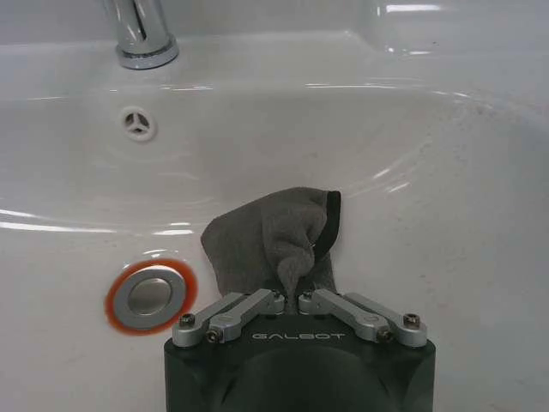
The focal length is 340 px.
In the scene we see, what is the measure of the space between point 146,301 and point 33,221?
128 mm

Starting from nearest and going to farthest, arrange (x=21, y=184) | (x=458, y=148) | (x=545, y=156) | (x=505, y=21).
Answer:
(x=545, y=156) → (x=458, y=148) → (x=505, y=21) → (x=21, y=184)

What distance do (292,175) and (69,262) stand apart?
0.203 metres

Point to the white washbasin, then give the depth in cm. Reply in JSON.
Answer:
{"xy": [446, 172], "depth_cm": 23.0}

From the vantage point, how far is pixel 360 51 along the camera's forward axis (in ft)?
0.895

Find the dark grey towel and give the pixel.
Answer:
(273, 236)

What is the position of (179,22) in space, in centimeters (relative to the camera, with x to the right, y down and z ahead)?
(-7.9, -16.6, 29.3)

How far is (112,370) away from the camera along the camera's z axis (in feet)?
0.754

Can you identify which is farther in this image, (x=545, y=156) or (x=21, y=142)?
(x=21, y=142)

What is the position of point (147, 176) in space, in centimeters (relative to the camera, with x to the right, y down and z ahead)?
(-10.2, -2.8, 27.9)

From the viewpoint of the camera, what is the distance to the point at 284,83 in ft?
0.811

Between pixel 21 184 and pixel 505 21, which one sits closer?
pixel 505 21

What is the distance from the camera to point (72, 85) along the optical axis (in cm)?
25.9

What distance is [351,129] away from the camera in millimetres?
255

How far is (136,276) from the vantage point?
27.7cm

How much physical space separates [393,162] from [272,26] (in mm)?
162

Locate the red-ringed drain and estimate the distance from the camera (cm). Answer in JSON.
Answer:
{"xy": [152, 296], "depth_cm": 26.7}

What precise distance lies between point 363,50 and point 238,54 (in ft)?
0.341

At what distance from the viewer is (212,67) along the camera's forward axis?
0.876ft

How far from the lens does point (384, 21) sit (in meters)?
0.274
